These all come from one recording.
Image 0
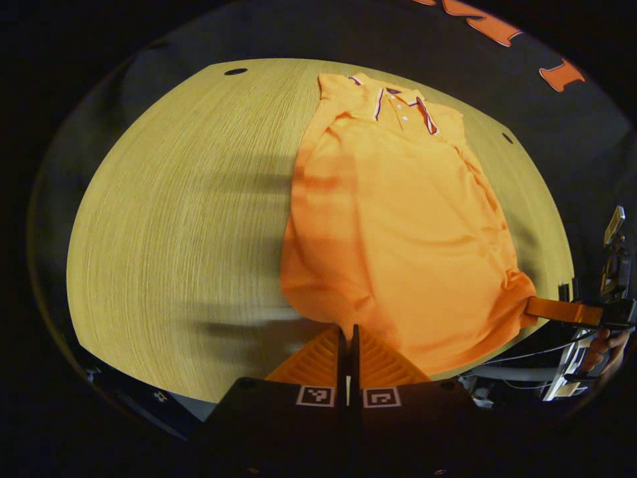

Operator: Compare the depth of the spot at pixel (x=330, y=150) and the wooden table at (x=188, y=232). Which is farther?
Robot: The spot at pixel (x=330, y=150).
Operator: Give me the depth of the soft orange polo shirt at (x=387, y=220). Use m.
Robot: About 0.193 meters.
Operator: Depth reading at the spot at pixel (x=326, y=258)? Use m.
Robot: About 0.172 meters.
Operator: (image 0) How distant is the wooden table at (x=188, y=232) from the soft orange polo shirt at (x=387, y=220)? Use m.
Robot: About 0.185 meters.
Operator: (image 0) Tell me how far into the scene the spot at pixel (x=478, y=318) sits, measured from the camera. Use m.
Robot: About 0.172 meters.
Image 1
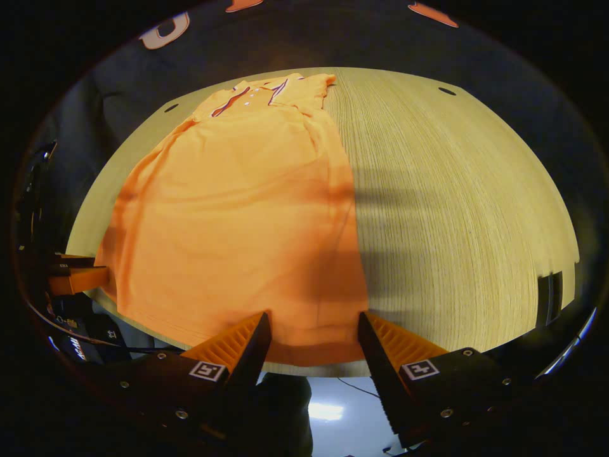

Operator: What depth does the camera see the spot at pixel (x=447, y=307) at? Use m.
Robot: About 0.117 meters.
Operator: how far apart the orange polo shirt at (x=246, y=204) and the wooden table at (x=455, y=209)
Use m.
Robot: About 0.198 meters.
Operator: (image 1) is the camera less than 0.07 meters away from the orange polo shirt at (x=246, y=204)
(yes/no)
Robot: No.
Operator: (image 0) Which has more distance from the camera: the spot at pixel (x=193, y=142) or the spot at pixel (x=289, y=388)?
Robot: The spot at pixel (x=193, y=142).
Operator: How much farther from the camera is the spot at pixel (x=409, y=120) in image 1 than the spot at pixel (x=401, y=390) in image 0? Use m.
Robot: 0.175 meters.
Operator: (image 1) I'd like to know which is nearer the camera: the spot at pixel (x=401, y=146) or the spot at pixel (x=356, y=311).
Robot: The spot at pixel (x=356, y=311).
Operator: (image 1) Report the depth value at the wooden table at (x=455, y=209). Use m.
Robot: About 0.155 meters.
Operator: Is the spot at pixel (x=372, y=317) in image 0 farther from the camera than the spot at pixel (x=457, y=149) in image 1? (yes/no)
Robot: No.
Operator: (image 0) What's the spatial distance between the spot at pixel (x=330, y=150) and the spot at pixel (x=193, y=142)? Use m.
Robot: About 0.167 meters.
